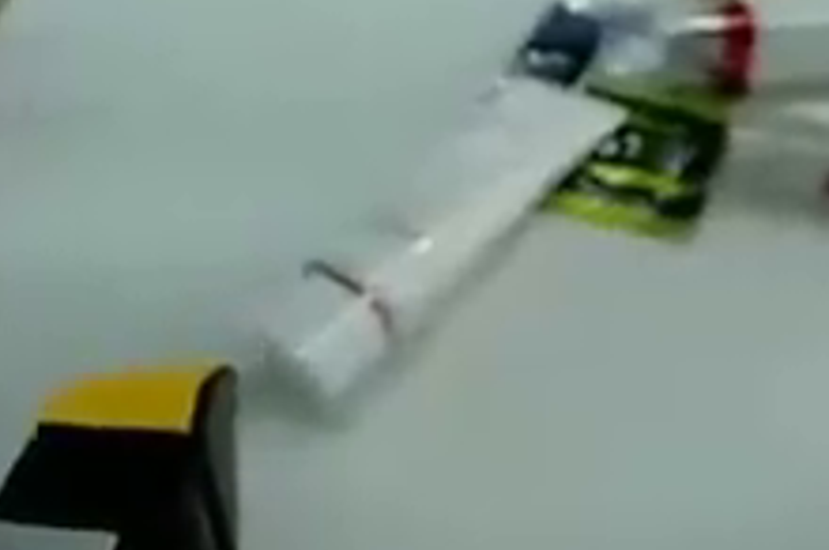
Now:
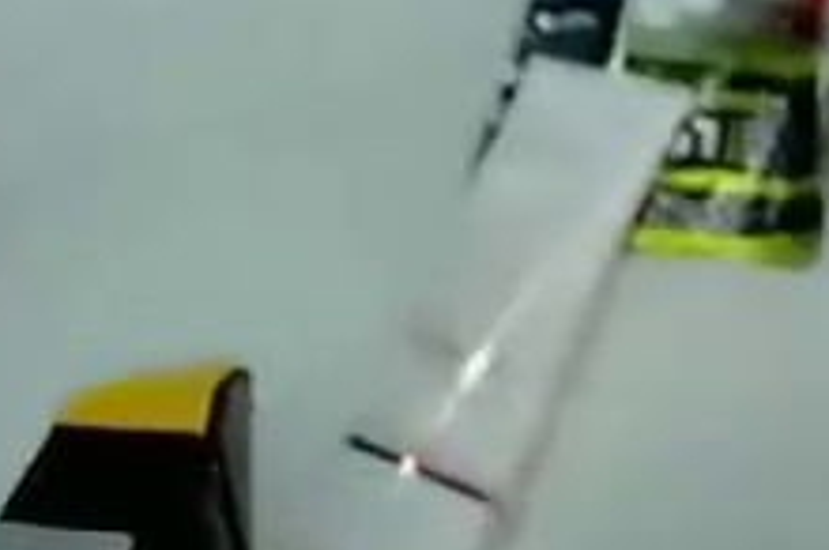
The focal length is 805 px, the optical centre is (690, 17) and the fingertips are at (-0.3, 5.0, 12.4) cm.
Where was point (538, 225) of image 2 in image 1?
[481, 169]
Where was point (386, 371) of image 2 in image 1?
[344, 236]
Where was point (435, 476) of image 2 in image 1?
[361, 294]
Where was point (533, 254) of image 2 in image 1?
[472, 186]
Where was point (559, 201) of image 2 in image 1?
[501, 158]
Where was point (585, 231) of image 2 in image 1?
[513, 182]
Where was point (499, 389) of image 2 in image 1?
[420, 258]
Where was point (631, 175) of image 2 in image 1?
[560, 154]
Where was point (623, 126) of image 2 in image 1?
[564, 120]
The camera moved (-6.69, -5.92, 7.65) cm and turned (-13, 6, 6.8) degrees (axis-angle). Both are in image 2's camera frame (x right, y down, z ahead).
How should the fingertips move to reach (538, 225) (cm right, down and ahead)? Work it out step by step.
Match in image 1: (481, 169)
Lens distortion: small
Corrected for the turn = (481, 169) rotated by (13, -6, -6.8) degrees = (402, 16)
Disparity in y = 16 - 225 = -209 px
Pixels from centre = 16 - 17 = -1 px
Depth = (focal length * move down - pixels from centre * move ahead) / disparity = (805 * (-5.92) - (-1) * 7.65) / (-209) = (-4765.6 - (-7.65)) / (-209) = -4757.95 / (-209) = 22.8 cm
Right of the camera: about -4.5 cm
Down from the camera: about 6.1 cm
Offset = (right, down, depth) - fingertips = (-4.5, 6.1, 22.8) - (-0.3, 5.0, 12.4) = (-4.2, 1.1, 10.4) cm
Between the fingers? no
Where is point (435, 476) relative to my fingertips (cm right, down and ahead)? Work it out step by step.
Match in image 1: (361, 294)
Lens distortion: too large to triangulate
Depth: about 16.3 cm
Right of the camera: about -6.1 cm
Down from the camera: about 11.0 cm
Offset = (right, down, depth) - fingertips = (-6.1, 11.0, 16.3) - (-0.3, 5.0, 12.4) = (-5.8, 6.0, 3.9) cm
Between the fingers? no
